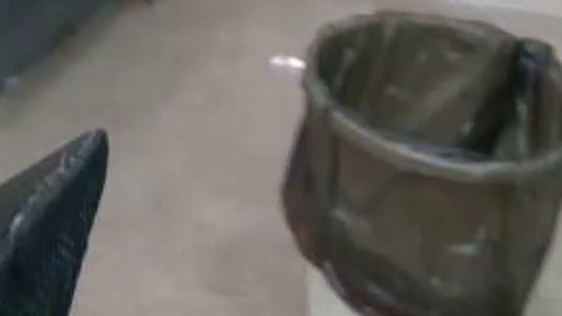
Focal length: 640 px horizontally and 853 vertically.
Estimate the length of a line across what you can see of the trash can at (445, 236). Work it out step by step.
Real span ≈ 22.7 cm
Edges: (283, 206), (544, 255)
Span in the image = √((544 - 283)² + (255 - 206)²) = 266 px
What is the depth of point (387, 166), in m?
0.47
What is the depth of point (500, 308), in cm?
51.4
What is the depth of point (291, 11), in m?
1.35
